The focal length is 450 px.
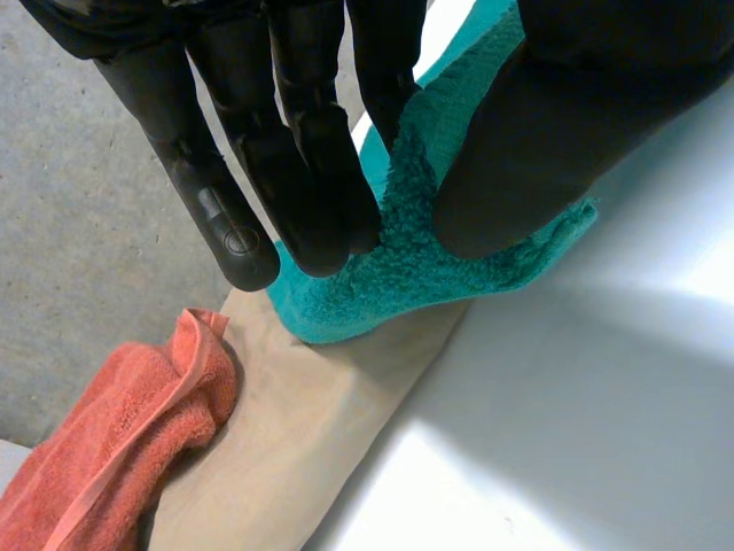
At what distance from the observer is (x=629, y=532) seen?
13.0 centimetres

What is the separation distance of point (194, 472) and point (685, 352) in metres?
0.26

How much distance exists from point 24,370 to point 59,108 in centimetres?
33.7

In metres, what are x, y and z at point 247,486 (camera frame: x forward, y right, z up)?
(0.226, -0.061, -0.104)

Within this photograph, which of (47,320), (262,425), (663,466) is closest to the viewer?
(663,466)

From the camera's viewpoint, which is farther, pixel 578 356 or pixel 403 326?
pixel 403 326

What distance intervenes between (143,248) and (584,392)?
0.60 metres

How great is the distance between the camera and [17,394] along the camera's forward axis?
580mm

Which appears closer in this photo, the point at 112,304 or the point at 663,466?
the point at 663,466

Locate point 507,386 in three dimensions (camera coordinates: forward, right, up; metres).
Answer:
(0.190, 0.059, -0.045)

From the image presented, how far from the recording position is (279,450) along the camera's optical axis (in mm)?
229

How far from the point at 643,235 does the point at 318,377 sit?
0.520 feet

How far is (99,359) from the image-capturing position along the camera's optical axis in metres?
0.61

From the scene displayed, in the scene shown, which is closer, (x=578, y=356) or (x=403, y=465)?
(x=578, y=356)

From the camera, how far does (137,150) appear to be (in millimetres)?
598

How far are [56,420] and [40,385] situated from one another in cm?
5.4

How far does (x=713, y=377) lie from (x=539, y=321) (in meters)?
0.07

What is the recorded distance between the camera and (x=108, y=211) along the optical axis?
0.59 metres

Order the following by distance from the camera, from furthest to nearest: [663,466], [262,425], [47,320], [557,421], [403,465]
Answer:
[47,320] → [262,425] → [403,465] → [557,421] → [663,466]

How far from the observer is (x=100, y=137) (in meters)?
0.58

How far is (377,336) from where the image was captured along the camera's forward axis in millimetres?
218

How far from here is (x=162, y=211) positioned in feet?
2.03

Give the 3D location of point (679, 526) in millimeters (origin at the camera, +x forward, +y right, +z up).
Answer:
(122, 85, -68)
